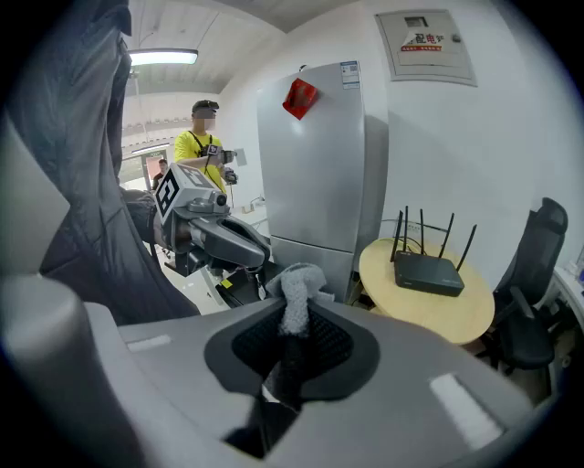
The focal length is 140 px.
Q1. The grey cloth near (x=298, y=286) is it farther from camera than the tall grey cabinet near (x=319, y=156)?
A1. no

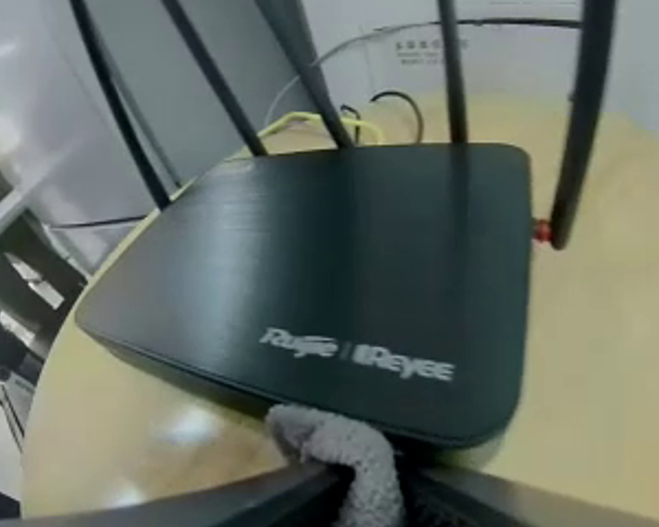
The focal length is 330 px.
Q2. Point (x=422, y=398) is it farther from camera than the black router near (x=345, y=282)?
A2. no

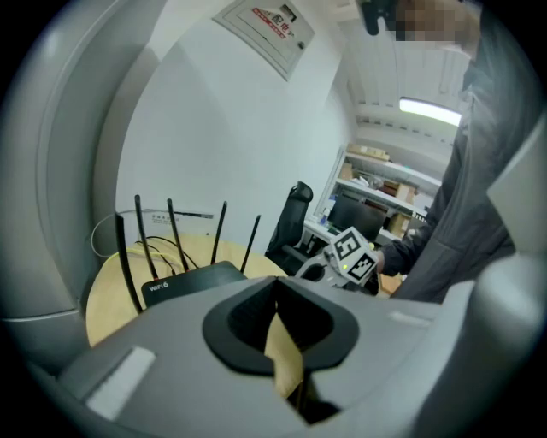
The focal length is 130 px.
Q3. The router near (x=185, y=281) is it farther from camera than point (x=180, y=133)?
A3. no

